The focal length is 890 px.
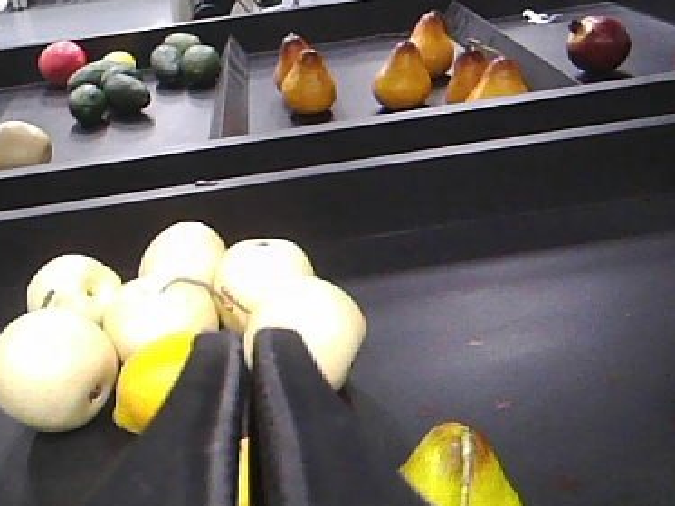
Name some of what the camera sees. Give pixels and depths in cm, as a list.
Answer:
- lemon (151, 380): 57.4 cm

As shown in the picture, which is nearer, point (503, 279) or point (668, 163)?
point (503, 279)

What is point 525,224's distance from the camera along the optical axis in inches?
33.67

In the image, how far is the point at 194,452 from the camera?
8.5cm

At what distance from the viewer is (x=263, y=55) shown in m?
1.574

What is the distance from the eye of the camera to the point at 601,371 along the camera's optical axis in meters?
0.639

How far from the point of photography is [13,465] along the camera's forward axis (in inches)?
23.45

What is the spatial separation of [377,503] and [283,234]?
2.541 feet

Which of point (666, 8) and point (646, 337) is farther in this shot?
point (666, 8)

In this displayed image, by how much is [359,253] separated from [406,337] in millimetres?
153

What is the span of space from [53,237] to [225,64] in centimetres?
61.0

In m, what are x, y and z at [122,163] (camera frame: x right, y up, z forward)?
(-0.224, 0.092, 0.908)

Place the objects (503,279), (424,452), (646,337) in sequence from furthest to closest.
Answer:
(503,279) → (646,337) → (424,452)

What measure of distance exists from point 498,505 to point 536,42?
3.735ft

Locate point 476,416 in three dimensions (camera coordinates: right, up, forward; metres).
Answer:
(0.088, -0.105, 0.603)

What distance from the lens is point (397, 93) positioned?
3.899 feet

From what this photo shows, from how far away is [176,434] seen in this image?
8.9cm

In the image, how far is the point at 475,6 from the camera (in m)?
1.626
